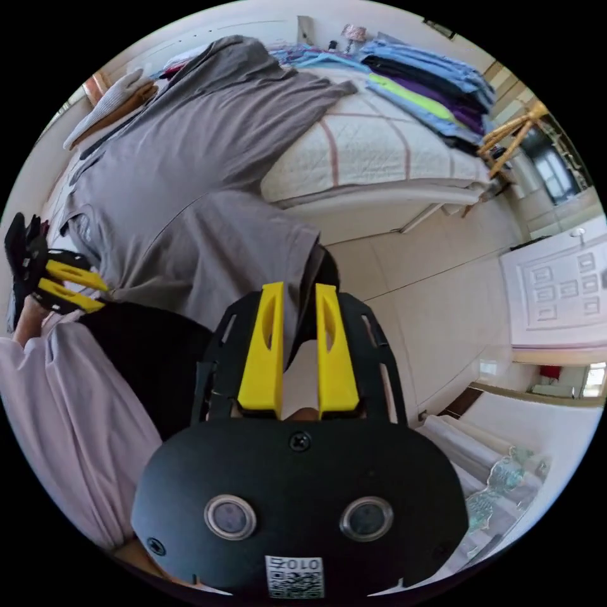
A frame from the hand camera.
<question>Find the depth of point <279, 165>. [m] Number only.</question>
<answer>0.258</answer>
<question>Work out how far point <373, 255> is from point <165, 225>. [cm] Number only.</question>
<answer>94.2</answer>
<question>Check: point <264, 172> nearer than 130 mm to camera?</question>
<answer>no</answer>
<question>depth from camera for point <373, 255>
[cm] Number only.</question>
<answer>91.5</answer>
